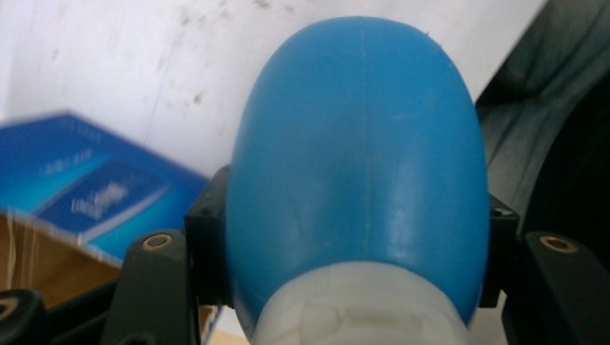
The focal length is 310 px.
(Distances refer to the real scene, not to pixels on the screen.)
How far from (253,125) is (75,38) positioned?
1.146 feet

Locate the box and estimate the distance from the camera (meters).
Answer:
(88, 194), 0.255 meters

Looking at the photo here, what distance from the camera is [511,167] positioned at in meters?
0.438

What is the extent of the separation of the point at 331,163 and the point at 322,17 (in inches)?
10.43

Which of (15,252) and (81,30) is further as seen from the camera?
(81,30)

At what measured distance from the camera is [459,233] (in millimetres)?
66

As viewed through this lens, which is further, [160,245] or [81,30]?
[81,30]

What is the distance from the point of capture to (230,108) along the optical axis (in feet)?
1.081

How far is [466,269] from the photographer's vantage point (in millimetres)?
67

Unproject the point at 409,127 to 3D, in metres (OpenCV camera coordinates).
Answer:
(0.023, -0.010, 0.067)

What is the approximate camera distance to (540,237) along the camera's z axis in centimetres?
7.1

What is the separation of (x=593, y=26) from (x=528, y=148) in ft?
0.504

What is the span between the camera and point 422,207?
0.211ft

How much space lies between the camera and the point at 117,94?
1.094ft

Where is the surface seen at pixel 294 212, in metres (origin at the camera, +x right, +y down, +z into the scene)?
(-0.002, 0.009, 0.066)

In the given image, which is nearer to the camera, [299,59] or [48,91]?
[299,59]

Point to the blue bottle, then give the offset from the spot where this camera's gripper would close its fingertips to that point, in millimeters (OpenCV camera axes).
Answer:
(356, 160), offset (0, -9, -47)

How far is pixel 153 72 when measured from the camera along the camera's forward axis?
0.322 m

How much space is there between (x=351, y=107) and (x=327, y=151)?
1.2 centimetres
